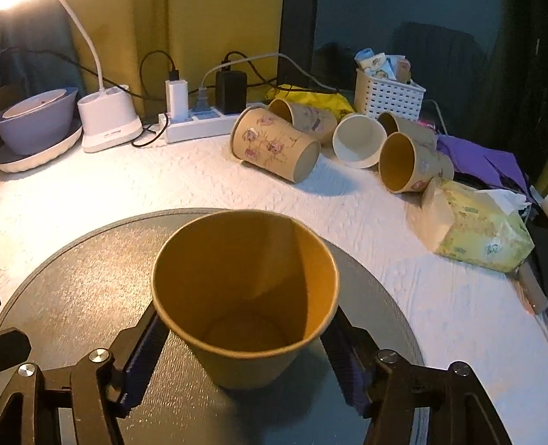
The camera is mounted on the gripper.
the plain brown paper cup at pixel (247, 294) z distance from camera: 14.8cm
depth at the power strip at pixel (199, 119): 36.9cm
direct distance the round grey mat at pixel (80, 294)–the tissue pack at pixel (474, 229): 33.4cm
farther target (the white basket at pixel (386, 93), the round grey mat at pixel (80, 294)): the white basket
